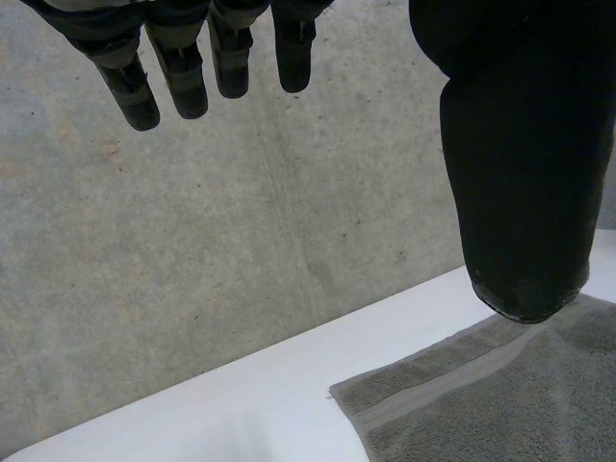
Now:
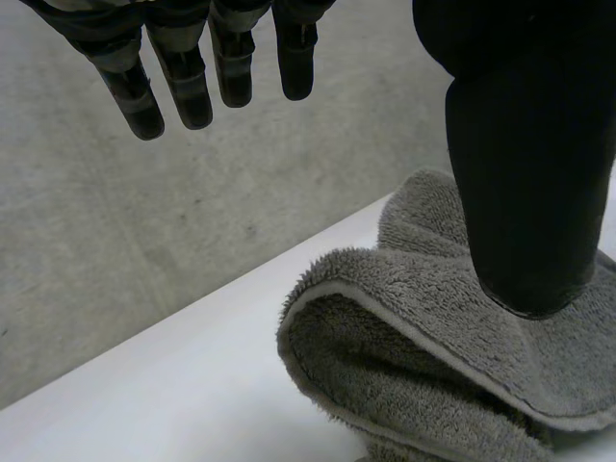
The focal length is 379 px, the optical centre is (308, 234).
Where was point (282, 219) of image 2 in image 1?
[431, 248]
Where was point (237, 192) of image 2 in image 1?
[394, 217]
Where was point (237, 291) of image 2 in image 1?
[388, 314]
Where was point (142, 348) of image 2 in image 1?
[304, 354]
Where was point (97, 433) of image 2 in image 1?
[291, 432]
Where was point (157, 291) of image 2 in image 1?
[313, 300]
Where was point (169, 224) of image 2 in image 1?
[332, 241]
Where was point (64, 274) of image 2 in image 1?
[244, 275]
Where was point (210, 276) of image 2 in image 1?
[359, 294]
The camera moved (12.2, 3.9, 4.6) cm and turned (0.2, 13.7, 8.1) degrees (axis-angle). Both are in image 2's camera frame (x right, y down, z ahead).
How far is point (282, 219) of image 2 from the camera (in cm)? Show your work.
Match in image 1: (431, 248)
Lens distortion: small
Without the rotation = (431, 248) rotated by (-0.2, -13.7, -8.1) degrees = (337, 238)
Parallax in x = 337 - 282 = 55 px
Pixels from centre = 337 - 308 = 29 px
Depth = (focal length * move right - pixels from centre * move ahead) / parallax = (379 * 12.2 - 29 * 4.6) / 55 = (4623.8 - 133.4) / 55 = 4490.4 / 55 = 81.6 cm
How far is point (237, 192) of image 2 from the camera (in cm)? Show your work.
Match in image 1: (394, 217)
Lens distortion: small
Without the rotation = (394, 217) rotated by (-0.2, -13.7, -8.1) degrees = (299, 213)
Parallax in x = 299 - 237 = 62 px
Pixels from centre = 299 - 308 = -9 px
Depth = (focal length * move right - pixels from centre * move ahead) / parallax = (379 * 12.2 - (-9) * 4.6) / 62 = (4623.8 - (-41.4)) / 62 = 4665.2 / 62 = 75.2 cm
